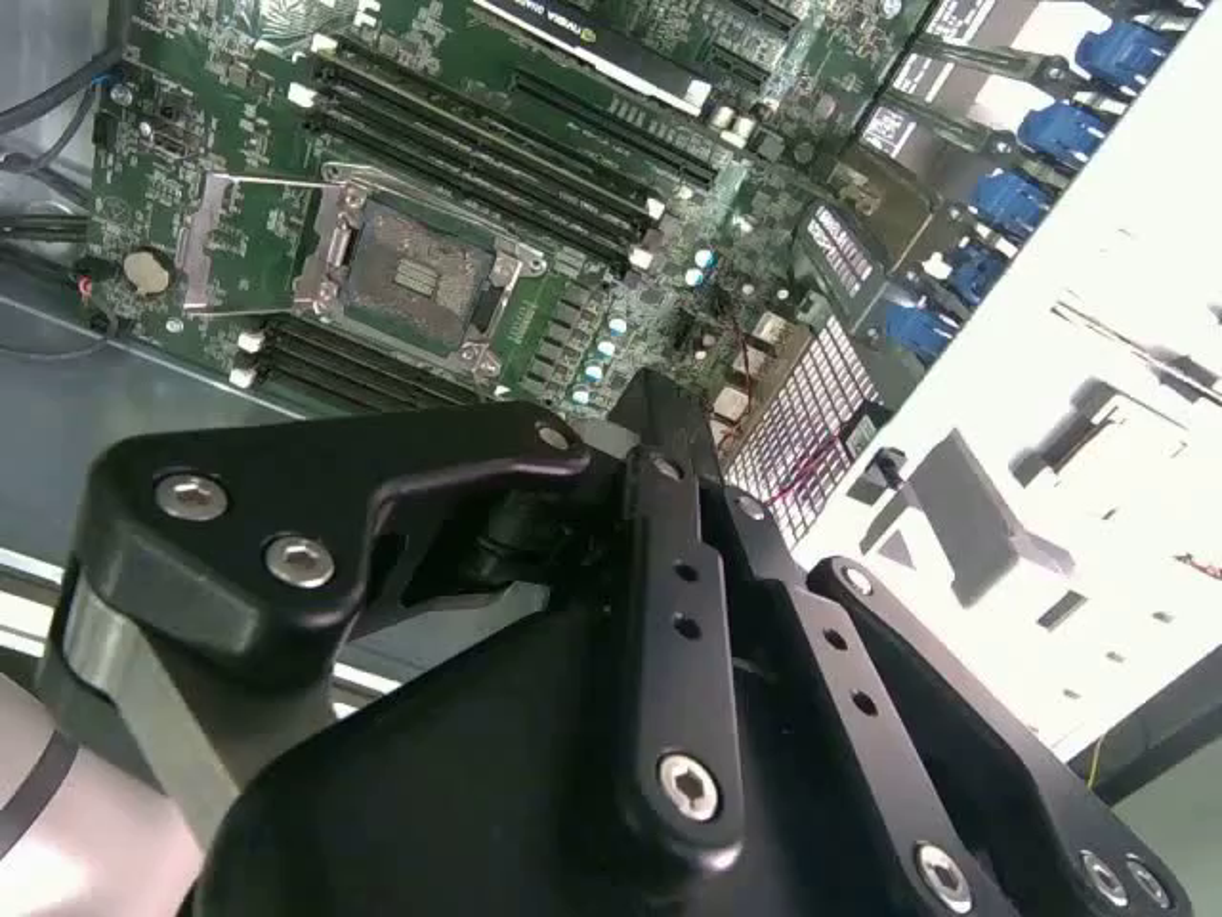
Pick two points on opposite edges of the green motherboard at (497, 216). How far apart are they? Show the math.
Real span: about 31.6 cm
Endpoints: (92, 216), (802, 216)
Span in the image = 802 - 92 = 710 px
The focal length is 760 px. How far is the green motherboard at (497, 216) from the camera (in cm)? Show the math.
Distance from the camera = focal length * real span / span in the image = 760 * 31.6 / 710 = 33.8 cm
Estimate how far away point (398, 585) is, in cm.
10.0
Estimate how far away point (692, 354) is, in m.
0.362
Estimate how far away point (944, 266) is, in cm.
22.3
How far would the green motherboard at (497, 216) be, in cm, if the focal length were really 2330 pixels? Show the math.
Distance from the camera = focal length * real span / span in the image = 2330 * 31.6 / 710 = 103.7 cm
